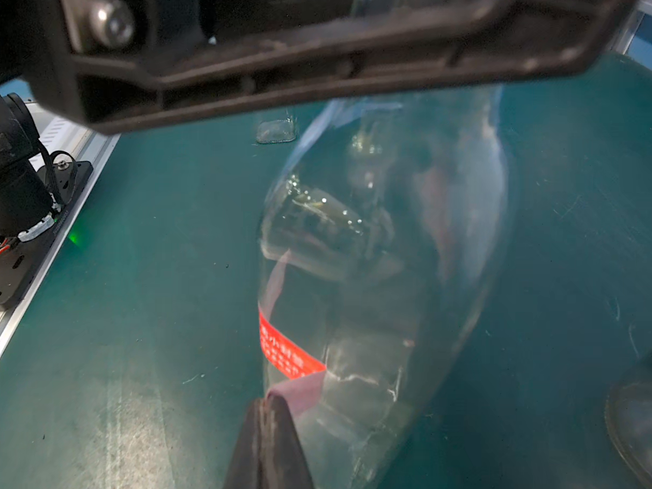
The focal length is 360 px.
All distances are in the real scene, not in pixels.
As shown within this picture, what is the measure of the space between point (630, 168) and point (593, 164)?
0.030 m

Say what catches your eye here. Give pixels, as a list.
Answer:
- bottle (401, 263)

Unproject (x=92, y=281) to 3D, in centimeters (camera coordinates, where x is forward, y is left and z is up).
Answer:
(30.8, 22.0, -3.2)

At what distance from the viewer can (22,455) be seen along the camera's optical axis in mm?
216

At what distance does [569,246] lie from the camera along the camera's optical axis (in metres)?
0.348

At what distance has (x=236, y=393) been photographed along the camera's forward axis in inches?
9.90

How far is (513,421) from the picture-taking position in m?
0.253

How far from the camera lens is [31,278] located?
0.303 metres

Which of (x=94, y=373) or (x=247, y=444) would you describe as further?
(x=94, y=373)

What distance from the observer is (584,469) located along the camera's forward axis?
0.785 feet

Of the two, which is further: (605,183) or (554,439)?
(605,183)

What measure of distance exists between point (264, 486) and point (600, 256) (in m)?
0.356

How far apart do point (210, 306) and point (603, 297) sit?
0.300 metres

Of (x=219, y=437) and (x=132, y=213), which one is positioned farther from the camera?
(x=132, y=213)

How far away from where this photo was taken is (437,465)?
0.234 m

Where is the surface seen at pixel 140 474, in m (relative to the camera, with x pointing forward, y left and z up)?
(0.216, 0.116, -0.133)

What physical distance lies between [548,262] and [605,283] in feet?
0.119

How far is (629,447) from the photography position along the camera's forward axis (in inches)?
9.74
